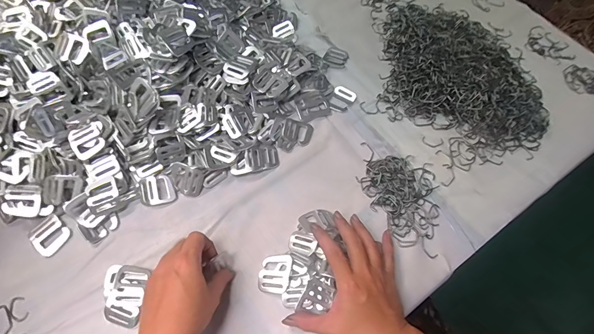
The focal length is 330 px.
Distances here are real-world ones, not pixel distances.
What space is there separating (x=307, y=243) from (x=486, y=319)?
3.953 ft

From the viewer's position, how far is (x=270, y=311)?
386mm

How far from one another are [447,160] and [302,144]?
217mm

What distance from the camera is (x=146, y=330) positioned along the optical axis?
0.984 ft

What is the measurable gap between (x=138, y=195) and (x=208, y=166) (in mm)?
101

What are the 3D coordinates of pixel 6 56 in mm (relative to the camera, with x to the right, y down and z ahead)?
(-410, -156, 465)

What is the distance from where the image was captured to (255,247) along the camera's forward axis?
419 mm

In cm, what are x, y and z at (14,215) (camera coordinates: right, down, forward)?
(-36.1, 6.2, 42.0)

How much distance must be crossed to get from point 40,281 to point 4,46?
0.34 metres

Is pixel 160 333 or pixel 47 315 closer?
pixel 160 333

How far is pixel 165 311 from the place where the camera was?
12.00 inches

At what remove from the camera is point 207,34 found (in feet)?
1.64

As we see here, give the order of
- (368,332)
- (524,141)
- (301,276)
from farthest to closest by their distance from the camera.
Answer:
(524,141)
(301,276)
(368,332)

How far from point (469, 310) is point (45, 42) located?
4.913 ft

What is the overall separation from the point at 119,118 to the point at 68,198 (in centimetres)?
12.3

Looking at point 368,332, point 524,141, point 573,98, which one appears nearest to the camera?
point 368,332

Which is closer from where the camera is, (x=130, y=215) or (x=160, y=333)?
(x=160, y=333)

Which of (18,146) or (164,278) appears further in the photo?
(18,146)

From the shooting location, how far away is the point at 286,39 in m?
0.56

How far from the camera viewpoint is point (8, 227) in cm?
41.8

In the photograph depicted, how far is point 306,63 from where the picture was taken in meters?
0.53

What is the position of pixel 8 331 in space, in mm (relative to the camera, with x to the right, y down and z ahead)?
(-322, 184, 367)

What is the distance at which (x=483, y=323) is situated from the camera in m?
1.26
